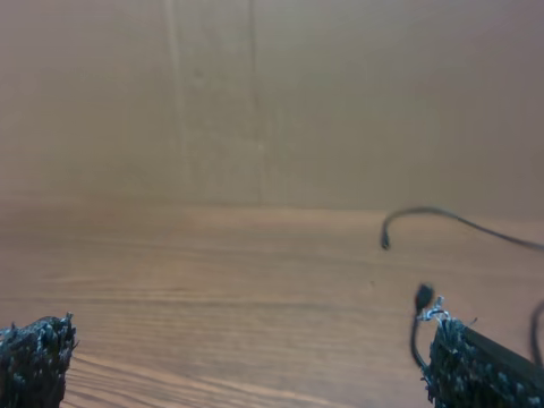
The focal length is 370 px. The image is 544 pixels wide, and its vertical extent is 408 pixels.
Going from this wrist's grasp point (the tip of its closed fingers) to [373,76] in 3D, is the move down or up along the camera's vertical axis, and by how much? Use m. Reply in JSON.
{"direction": "up", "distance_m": 0.225}

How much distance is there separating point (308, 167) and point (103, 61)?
0.405 m

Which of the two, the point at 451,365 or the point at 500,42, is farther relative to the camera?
the point at 500,42

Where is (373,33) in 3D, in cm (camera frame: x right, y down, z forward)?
(14.5, -24.5, 53.1)

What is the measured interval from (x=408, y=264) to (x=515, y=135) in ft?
0.863

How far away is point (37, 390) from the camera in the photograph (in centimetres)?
8.0

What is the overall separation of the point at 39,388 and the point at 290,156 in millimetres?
567

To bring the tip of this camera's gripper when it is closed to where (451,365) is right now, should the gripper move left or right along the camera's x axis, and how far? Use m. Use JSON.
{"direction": "right", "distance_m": 0.047}

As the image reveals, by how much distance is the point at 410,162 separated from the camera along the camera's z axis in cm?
59.1

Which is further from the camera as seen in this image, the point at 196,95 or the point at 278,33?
the point at 196,95

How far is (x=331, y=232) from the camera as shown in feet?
1.838

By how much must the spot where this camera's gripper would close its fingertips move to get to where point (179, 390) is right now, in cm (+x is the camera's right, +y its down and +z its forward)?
(-7.5, 12.5, 21.5)

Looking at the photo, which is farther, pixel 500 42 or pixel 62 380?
pixel 500 42

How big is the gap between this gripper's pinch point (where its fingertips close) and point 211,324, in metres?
0.309

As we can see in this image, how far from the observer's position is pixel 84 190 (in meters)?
0.746

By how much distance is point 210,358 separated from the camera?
13.42 inches

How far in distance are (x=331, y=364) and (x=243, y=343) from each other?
0.282 ft

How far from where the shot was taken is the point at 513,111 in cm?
53.5

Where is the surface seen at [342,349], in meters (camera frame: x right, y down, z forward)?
(0.066, 0.136, 0.346)

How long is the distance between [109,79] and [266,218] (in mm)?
375

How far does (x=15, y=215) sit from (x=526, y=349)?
804mm

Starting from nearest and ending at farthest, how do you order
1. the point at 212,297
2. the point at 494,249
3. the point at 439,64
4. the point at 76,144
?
the point at 212,297 → the point at 494,249 → the point at 439,64 → the point at 76,144

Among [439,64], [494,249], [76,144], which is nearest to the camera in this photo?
[494,249]

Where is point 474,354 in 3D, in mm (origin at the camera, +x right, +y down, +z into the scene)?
(43, 32, 81)

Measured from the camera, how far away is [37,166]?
748 millimetres

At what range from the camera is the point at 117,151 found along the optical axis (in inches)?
27.32

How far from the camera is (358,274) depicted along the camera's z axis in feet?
1.497
